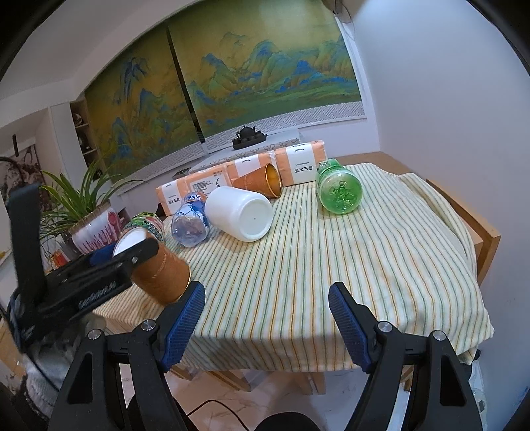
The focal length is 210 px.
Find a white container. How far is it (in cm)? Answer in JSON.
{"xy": [241, 213], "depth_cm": 26.2}
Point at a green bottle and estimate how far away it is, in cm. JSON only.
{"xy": [339, 190], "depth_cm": 27.6}
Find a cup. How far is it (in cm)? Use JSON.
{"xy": [264, 180], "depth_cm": 37.9}
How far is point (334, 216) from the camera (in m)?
0.299
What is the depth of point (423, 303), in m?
0.129
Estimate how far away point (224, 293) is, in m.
0.224
